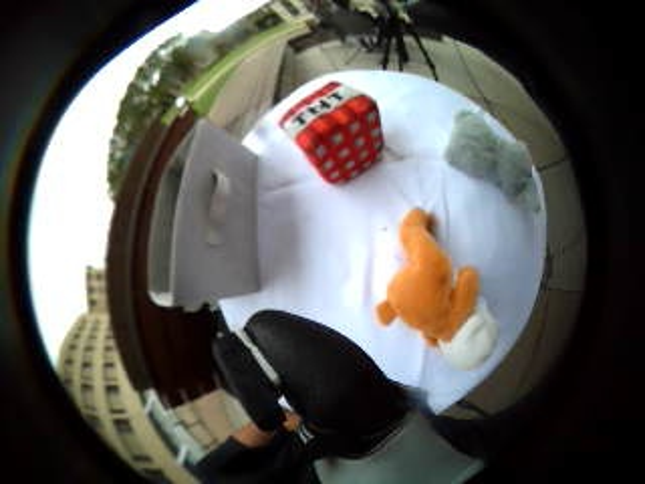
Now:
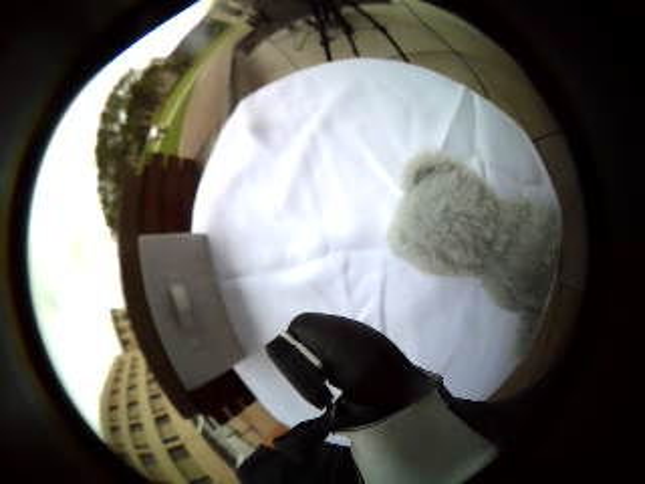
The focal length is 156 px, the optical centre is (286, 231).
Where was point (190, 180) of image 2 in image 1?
hidden
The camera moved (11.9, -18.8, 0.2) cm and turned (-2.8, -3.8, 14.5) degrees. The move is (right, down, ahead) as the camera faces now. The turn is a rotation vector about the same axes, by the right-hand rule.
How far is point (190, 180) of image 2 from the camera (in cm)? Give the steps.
In image 1: hidden, so can't triangulate
Depth: about 128.0 cm
